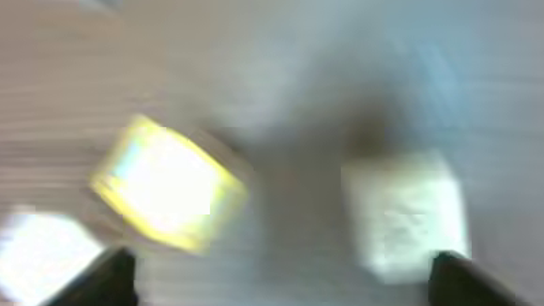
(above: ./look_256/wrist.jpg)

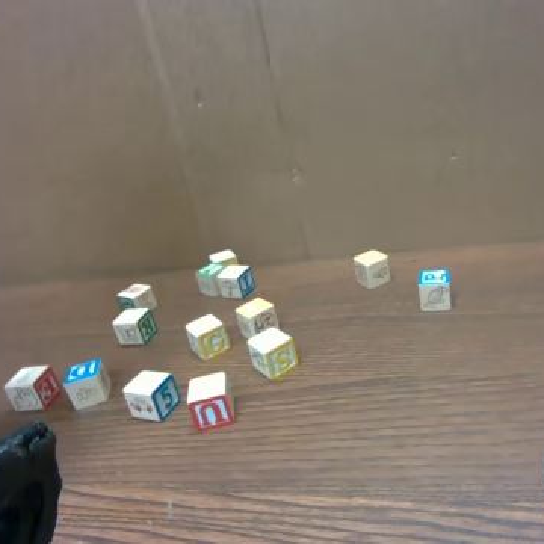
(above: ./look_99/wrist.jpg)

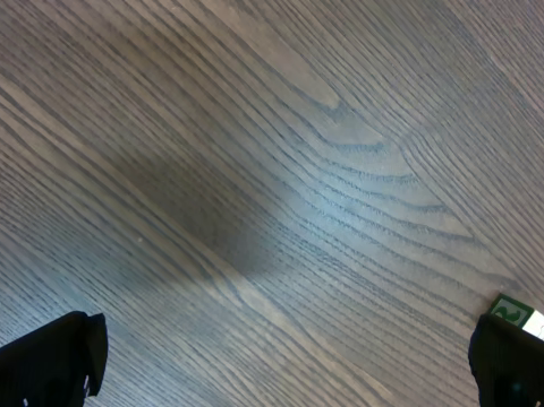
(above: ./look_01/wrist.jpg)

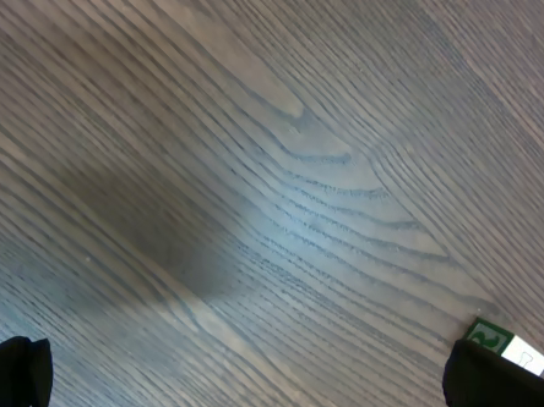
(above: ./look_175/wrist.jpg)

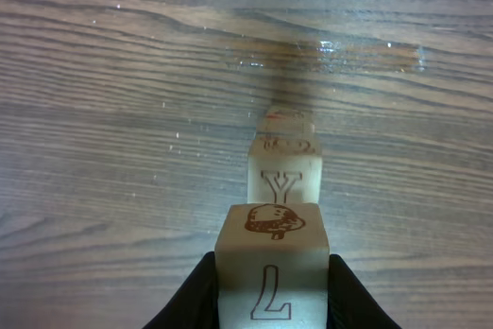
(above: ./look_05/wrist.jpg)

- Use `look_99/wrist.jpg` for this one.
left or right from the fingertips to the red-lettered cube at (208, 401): left
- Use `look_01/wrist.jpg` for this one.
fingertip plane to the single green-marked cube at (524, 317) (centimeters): 11.1
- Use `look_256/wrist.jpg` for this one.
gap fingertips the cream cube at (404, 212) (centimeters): 5.2
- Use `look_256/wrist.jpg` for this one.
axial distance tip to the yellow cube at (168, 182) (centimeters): 5.0
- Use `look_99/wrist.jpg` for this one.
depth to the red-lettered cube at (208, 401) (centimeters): 37.4
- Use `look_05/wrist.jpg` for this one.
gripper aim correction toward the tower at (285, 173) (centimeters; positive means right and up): [0.1, 1.3]
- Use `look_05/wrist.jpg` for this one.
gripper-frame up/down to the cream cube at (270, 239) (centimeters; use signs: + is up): 1.6
